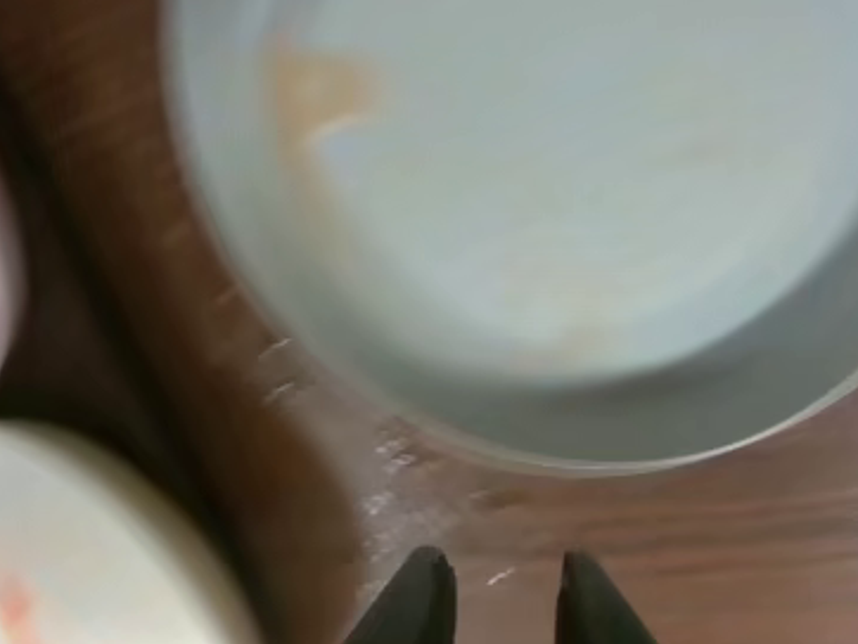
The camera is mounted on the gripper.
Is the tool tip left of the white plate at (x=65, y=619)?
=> no
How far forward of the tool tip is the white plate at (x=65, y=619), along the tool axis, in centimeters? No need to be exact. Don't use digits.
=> sixteen centimetres
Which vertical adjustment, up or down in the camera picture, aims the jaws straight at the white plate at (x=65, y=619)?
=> down
